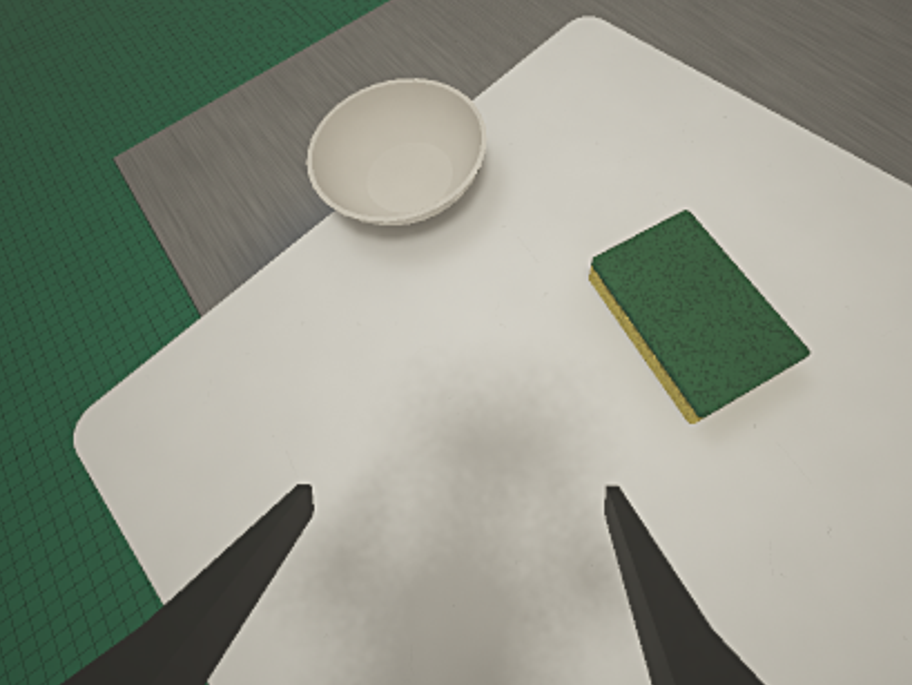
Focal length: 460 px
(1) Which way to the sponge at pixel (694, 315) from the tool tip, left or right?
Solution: Looks like right.
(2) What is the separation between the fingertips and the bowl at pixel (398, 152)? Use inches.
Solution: The gap is 10.2 inches.
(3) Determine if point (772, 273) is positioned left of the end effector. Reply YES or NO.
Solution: NO
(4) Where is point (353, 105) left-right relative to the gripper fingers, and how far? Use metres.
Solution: Should be 0.091 metres left.
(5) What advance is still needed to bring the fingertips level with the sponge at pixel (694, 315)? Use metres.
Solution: Around 0.118 metres forward.
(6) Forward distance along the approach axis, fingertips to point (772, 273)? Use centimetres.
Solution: 15.5 centimetres along the approach axis.
